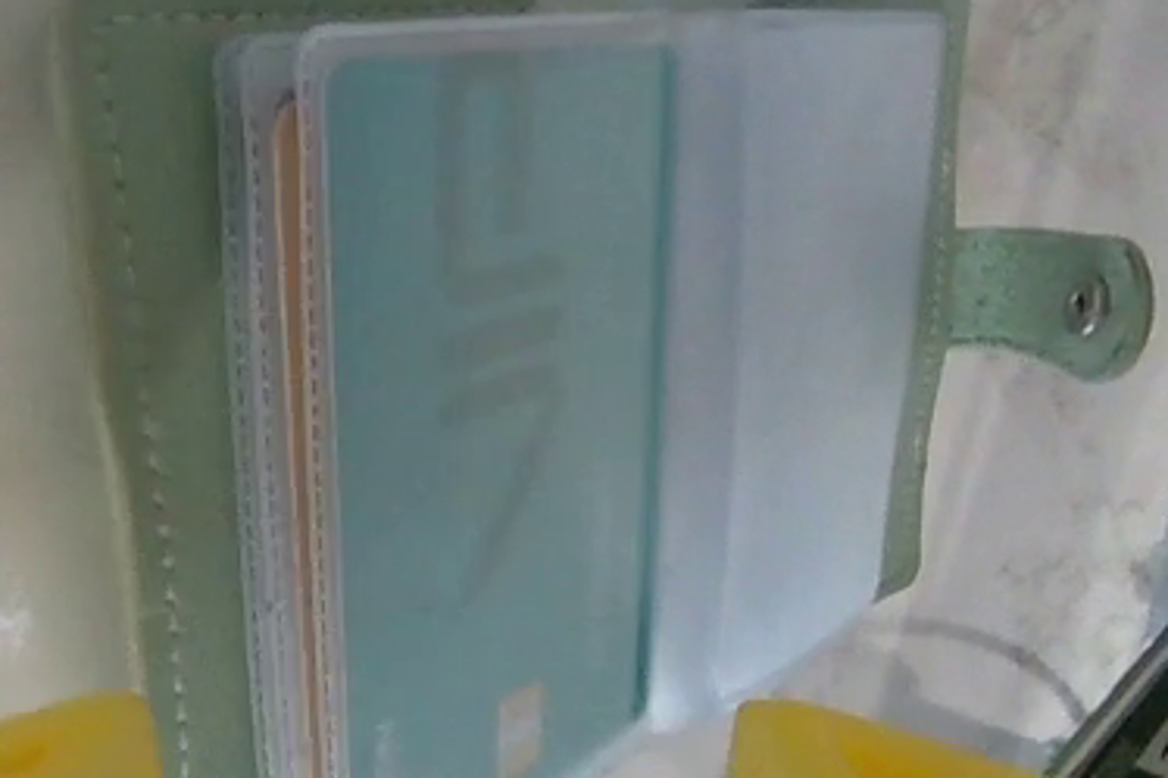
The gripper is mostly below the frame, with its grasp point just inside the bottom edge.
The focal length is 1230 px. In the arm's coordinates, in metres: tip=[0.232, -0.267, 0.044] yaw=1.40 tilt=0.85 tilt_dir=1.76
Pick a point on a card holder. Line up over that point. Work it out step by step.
Card holder: at (176, 198)
Going straight down, the gripper lands at: (262, 667)
Offset right in the image ≈ -0.005 m
Offset up in the image ≈ 0.043 m
Image right, in the arm's axes = (cos(yaw), sin(yaw)) = (cos(1.40), sin(1.40)) = (0.170, 0.985)
Image up, in the arm's axes = (-sin(yaw), cos(yaw)) = (-0.985, 0.170)
Move = offset right · image right + offset up · image up = -0.005 · (0.170, 0.985) + 0.043 · (-0.985, 0.170) = (-0.043, 0.002) m
Goal = tip + move = (0.232, -0.267) + (-0.043, 0.002) = (0.189, -0.265) m
Distance to move = √((-0.043)² + 0.002²) = 0.043 m
Lined up already (within 0.02 m)? 0.043 ≥ 0.02, so no
